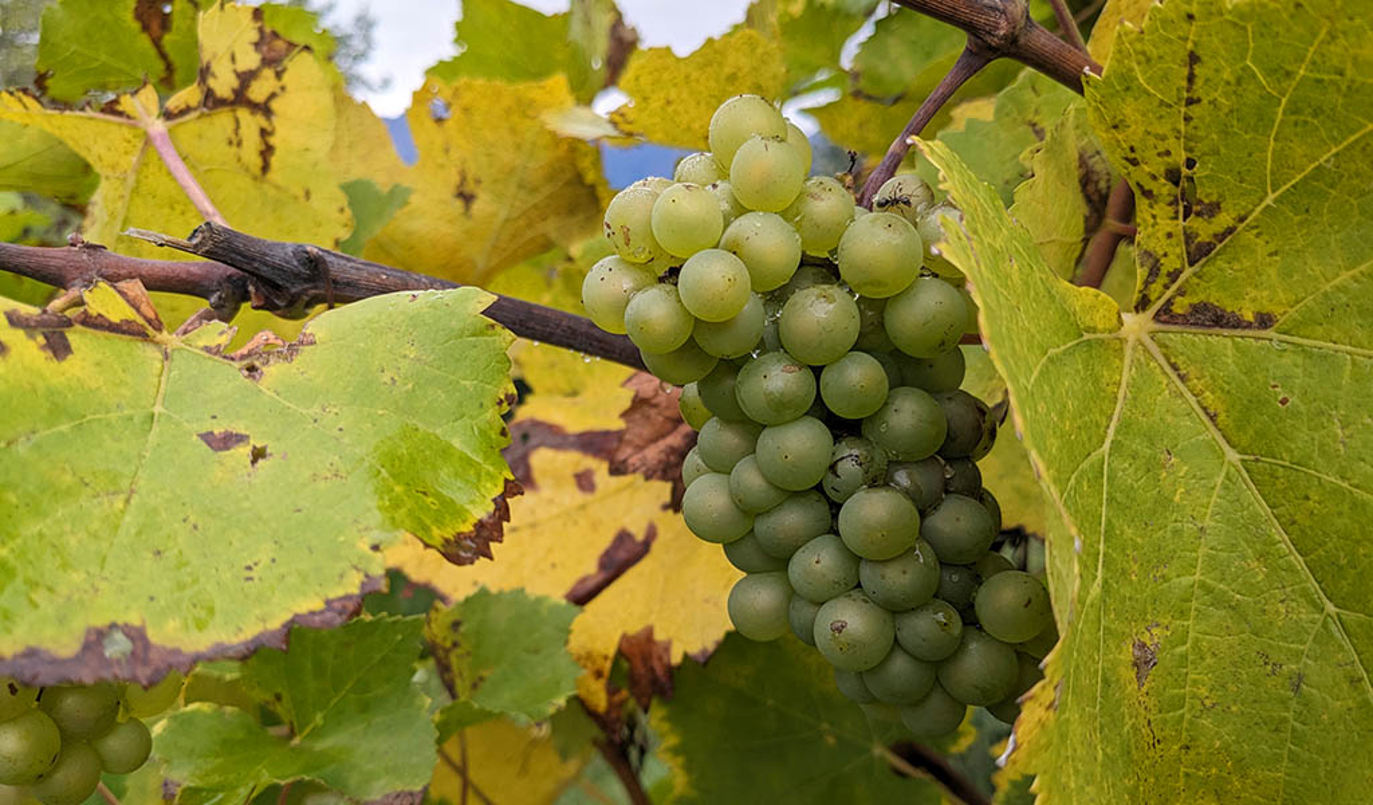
- What distance separates the green grape at 878,255 from the camera in cm? Roughly is fine. Digits only.
= 25
- What distance separates the grape bunch at 830,419 from the camera in cm? Roughly is fine. Digits only.
= 27
- What distance separates the twig at 923,118 from the camera in cm? Roughly is fine. Digits only.
= 29
- What distance separates the green leaf at 319,715 from the camera in cm? Roughly is fine. Digits only.
= 34
- wondering how long the grape bunch at 830,419 is
Give it in cm. Roughly is fine. Digits only.
= 12
- Would the green grape at 878,255 go between two walls 3 centimetres apart?
= Yes.
